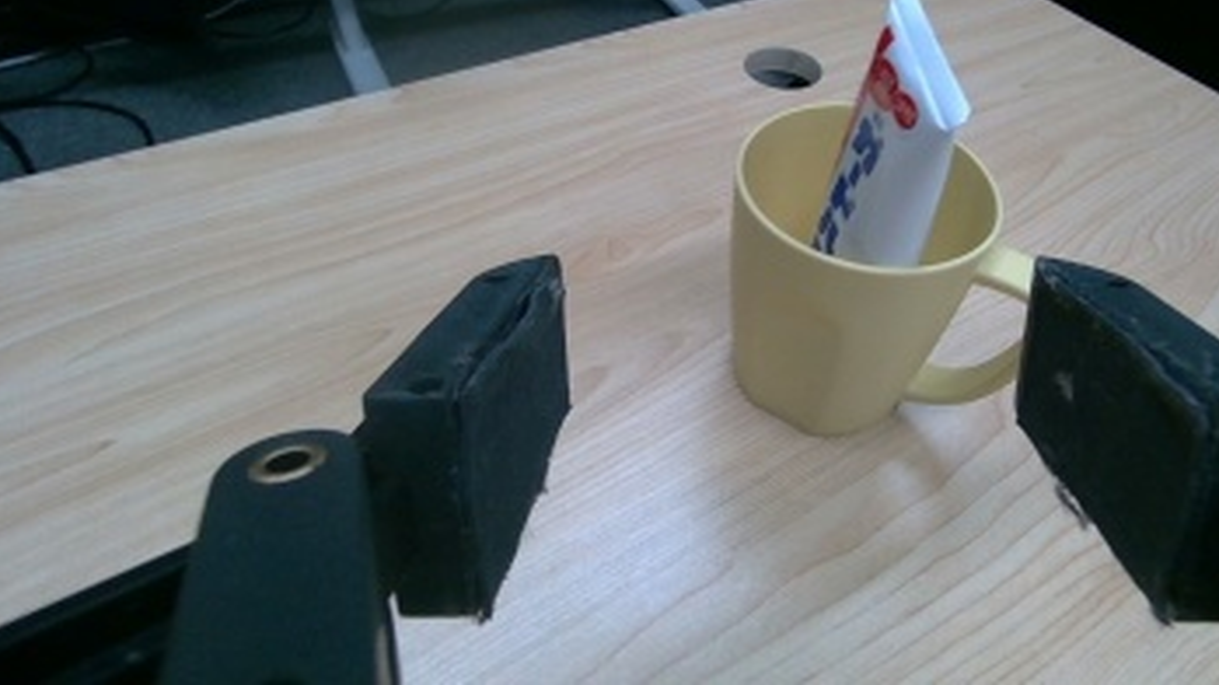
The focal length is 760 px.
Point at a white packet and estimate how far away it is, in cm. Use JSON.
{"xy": [909, 117], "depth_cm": 18.9}
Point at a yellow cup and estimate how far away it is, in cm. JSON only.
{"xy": [840, 319], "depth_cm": 23.6}
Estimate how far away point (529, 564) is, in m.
0.25
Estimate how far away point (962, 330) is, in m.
0.34
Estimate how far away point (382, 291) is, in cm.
32.7
